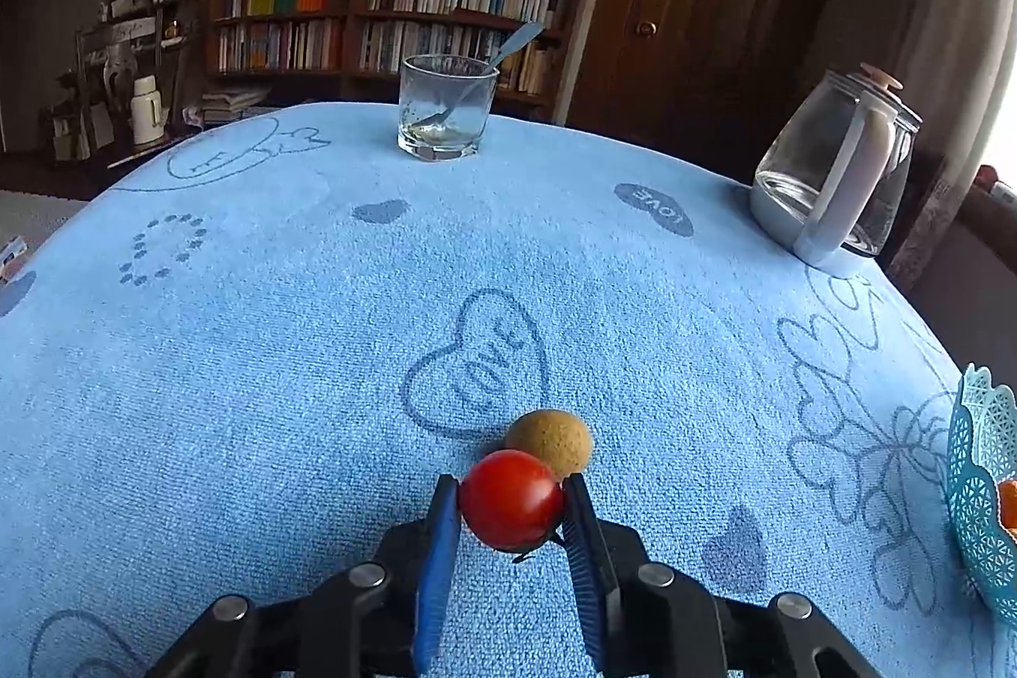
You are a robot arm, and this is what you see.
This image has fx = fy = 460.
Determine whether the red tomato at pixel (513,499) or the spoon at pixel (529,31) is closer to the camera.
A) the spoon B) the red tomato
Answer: B
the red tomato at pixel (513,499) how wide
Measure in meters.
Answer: 0.025 meters
